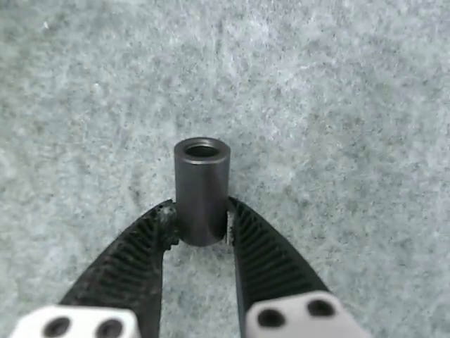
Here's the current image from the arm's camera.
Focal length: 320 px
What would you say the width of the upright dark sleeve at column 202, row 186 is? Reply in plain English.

The upright dark sleeve at column 202, row 186 has a width of 0.019 meters.

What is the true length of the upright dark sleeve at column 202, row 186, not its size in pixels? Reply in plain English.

The actual length of the upright dark sleeve at column 202, row 186 is close to 0.041 meters.

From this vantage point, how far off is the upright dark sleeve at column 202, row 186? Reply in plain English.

Seen from the camera, the upright dark sleeve at column 202, row 186 lies at a depth of 0.108 meters.

